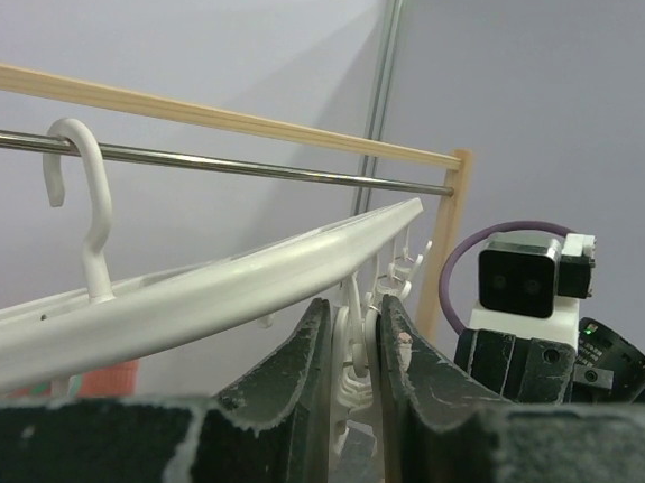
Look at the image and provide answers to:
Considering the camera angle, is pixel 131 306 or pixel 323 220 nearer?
pixel 131 306

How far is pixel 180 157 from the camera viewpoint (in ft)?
1.09

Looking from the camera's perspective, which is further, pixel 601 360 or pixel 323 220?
pixel 323 220

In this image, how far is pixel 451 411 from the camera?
0.07m

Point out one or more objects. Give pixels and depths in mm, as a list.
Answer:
- white clip (351,359): 139 mm

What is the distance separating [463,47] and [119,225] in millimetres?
684

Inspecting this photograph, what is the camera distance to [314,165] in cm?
88.5

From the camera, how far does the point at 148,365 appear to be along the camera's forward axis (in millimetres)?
713

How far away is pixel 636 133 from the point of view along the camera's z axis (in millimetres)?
742

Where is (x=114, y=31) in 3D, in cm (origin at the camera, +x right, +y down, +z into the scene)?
(-24.7, -25.1, 60.2)

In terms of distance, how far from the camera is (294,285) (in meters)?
0.12

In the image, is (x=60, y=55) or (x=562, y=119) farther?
(x=562, y=119)

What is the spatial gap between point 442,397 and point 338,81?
2.922 feet

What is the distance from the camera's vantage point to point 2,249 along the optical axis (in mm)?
538

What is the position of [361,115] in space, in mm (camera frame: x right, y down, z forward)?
(81, -253, 977)

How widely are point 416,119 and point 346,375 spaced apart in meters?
0.90

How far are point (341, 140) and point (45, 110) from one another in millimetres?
344

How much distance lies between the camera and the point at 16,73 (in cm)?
26.0
